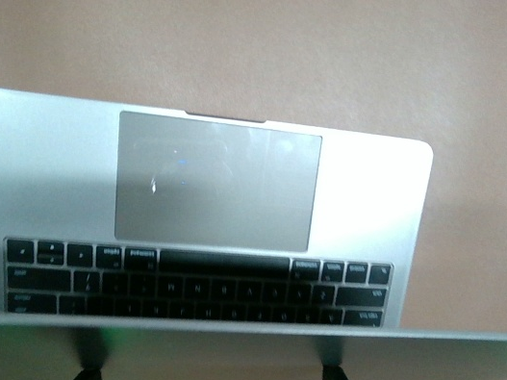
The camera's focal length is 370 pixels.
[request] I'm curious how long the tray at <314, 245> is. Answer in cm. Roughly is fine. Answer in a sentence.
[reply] I don't see the tray anywhere in the frame.
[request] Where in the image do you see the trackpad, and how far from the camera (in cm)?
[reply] <215, 188>, 25 cm
